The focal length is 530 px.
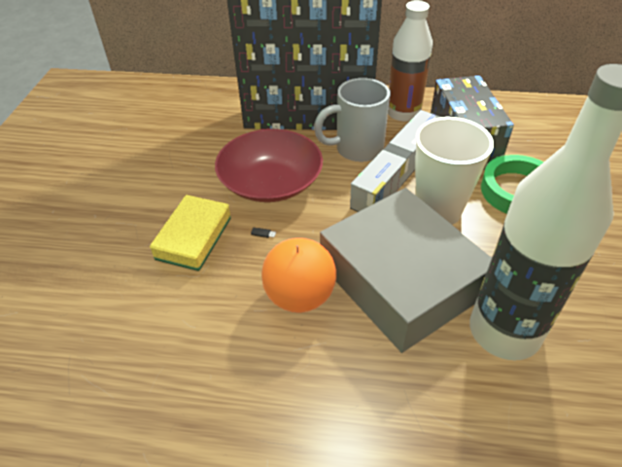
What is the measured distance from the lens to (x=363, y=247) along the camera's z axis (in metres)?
0.576

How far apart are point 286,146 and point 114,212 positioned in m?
0.251

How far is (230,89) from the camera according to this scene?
2.957 feet

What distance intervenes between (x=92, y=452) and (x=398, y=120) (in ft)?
2.010

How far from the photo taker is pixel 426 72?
78.2 centimetres

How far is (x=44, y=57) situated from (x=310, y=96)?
6.721 feet

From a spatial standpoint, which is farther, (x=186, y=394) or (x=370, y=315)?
(x=370, y=315)

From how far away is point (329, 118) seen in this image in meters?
0.800

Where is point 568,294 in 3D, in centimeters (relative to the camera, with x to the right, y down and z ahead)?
(22.8, 5.4, 47.3)

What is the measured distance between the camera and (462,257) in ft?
1.853

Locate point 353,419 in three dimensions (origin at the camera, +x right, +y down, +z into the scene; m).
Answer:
(0.040, 0.176, 0.504)

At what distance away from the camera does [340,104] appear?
2.358ft

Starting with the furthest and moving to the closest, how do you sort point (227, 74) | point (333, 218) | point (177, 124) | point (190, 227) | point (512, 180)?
point (227, 74) → point (177, 124) → point (512, 180) → point (333, 218) → point (190, 227)

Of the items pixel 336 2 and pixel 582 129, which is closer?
pixel 582 129

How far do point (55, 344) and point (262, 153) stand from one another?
366mm

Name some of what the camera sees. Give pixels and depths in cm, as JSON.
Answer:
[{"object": "sponge", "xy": [190, 233], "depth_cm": 63.8}, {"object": "bottle", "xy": [551, 230], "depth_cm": 41.2}, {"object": "box", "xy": [405, 267], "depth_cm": 55.7}]

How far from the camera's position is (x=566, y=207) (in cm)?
40.3

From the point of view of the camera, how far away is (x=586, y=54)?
104.5 centimetres
